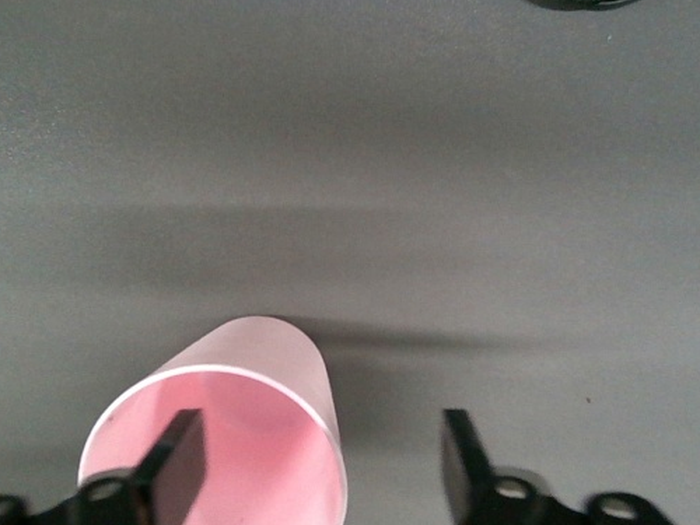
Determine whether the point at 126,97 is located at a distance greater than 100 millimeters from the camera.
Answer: yes
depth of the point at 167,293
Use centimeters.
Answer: 22.6
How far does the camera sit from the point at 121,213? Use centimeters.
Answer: 22.0
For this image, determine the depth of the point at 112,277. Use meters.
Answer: 0.225
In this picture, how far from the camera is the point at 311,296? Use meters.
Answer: 0.227
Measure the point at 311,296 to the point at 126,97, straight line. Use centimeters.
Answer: 10.9
